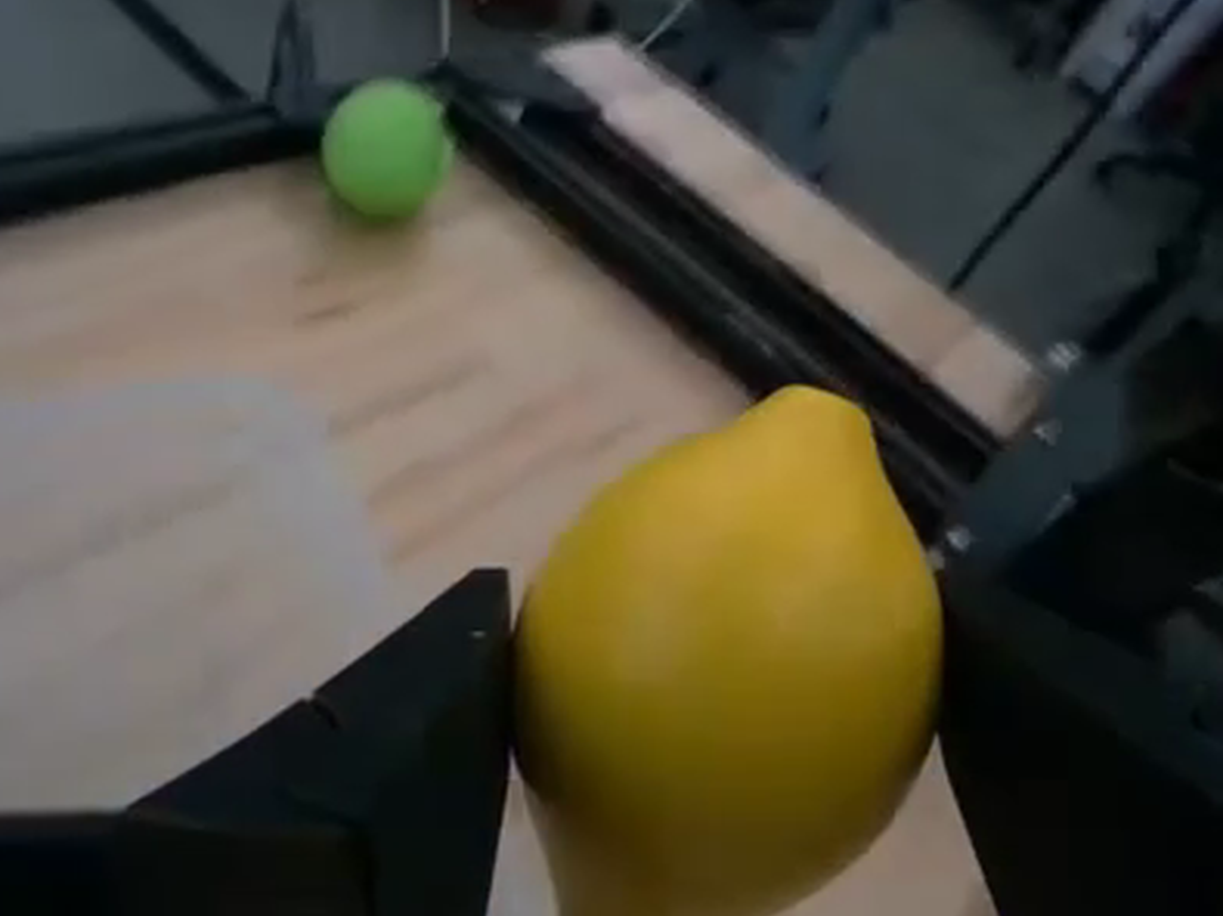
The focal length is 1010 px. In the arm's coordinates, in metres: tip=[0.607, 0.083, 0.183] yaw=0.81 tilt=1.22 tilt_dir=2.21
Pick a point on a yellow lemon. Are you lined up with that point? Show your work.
Yellow lemon: pixel (722, 676)
Where the gripper would land if it went straight down: (722, 629)
Offset right in the image ≈ -0.010 m
Offset up in the image ≈ -0.019 m
Image right, in the arm's axes = (cos(yaw), sin(yaw)) = (cos(0.81), sin(0.81)) = (0.689, 0.724)
Image up, in the arm's axes = (-sin(yaw), cos(yaw)) = (-0.724, 0.689)
Move = offset right × image right + offset up × image up = -0.010 × (0.689, 0.724) + (-0.019) × (-0.724, 0.689) = (0.007, -0.020) m
Goal = tip + move = (0.607, 0.083) + (0.007, -0.020) = (0.614, 0.063) m
Distance to move = √(0.007² + (-0.020)²) = 0.021 m
Lined up (within 0.02 m)? 0.021 ≥ 0.02, so no
